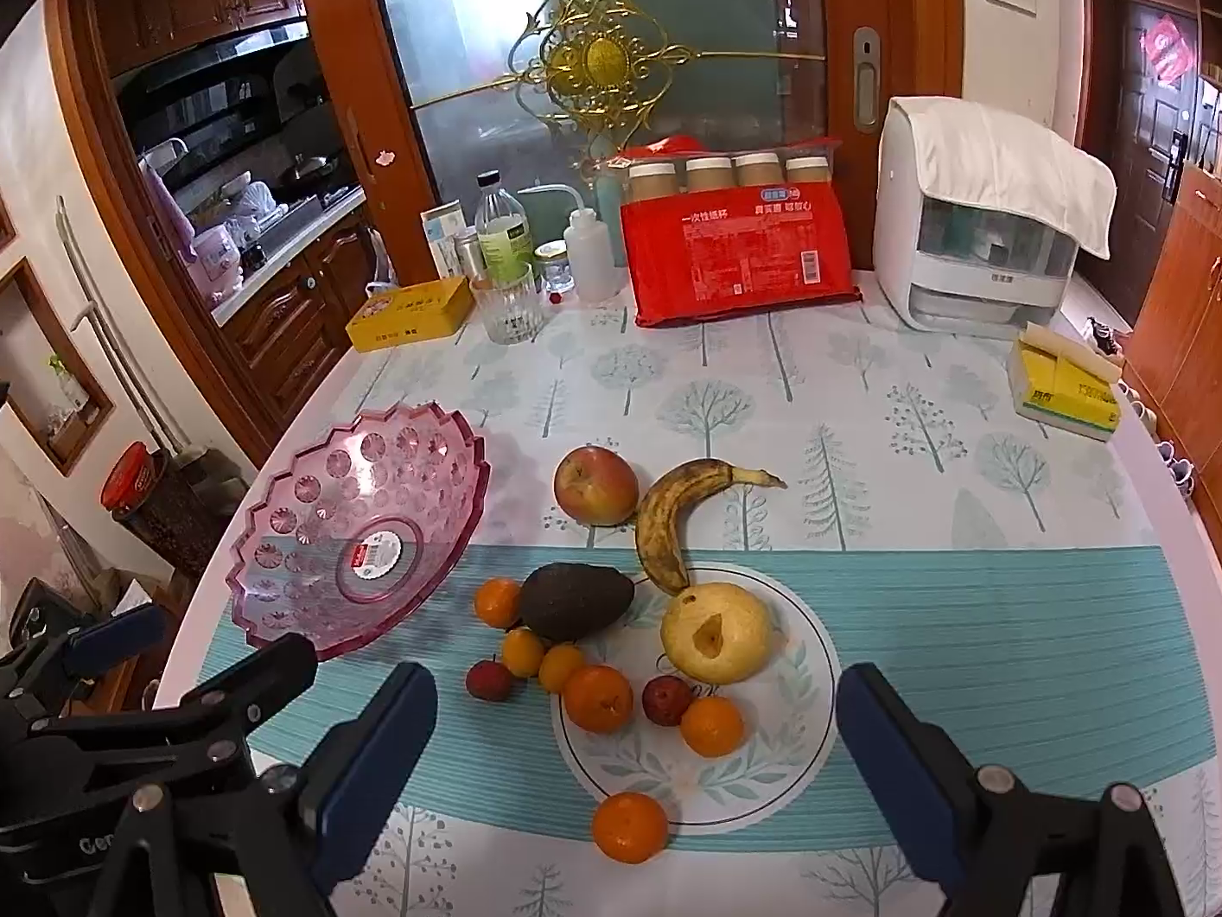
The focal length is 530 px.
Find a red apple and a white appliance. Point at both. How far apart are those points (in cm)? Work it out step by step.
Red apple: pixel (593, 483), depth ~ 41.0 cm
White appliance: pixel (987, 202), depth ~ 38.9 cm
Gap in the image plane ~ 50.4 cm
Depth gap = 41.0 - 38.9 = 2.1 cm
Total distance = sqrt(gap in the image plane**2 + depth gap**2) = sqrt(50.4**2 + 2.1**2) = 50.4 cm
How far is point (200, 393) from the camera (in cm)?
103.8
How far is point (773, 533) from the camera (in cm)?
42.3
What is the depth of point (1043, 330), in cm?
42.5
